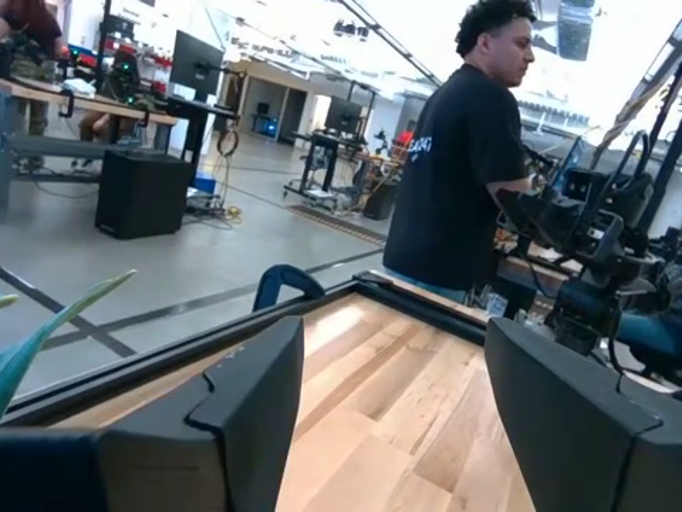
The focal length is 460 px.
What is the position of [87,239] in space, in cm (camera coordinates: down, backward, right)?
(-10.9, -317.2, -170.9)

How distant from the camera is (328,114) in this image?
526.5 cm

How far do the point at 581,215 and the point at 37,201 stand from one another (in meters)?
4.074

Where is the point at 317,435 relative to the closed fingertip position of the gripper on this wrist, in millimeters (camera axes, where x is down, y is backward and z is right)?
(142, -307, -36)

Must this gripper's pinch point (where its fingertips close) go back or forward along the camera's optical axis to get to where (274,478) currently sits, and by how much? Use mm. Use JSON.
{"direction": "back", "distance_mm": 25}

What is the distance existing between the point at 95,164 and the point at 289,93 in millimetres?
2315

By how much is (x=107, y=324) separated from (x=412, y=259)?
1664mm

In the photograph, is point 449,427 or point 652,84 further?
point 652,84

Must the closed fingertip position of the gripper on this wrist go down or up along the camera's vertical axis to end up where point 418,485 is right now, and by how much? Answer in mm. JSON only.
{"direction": "down", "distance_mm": 175}

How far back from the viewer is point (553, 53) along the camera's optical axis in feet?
13.988

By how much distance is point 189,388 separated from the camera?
2.73 inches

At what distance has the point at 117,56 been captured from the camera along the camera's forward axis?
11.298 feet

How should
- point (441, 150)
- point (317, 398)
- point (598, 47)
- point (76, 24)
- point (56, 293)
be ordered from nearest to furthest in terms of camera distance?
point (317, 398) < point (441, 150) < point (56, 293) < point (76, 24) < point (598, 47)

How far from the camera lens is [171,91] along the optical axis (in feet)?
12.800

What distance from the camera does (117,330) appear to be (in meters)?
2.199

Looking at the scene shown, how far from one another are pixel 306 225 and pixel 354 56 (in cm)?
197.6

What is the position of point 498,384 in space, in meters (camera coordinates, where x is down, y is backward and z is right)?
(0.028, -0.097, 0.034)

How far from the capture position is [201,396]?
0.219ft

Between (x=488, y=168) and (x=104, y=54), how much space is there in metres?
3.240

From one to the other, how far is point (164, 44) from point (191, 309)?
8.285 ft

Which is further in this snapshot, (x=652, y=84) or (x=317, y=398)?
(x=652, y=84)

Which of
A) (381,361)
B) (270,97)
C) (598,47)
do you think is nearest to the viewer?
(381,361)

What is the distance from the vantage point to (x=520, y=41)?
45.72 inches

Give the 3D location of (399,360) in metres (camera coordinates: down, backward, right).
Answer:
(0.139, -0.610, 0.079)

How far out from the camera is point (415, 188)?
1.217 m

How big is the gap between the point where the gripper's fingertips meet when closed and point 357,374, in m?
0.453

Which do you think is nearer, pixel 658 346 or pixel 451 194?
pixel 658 346
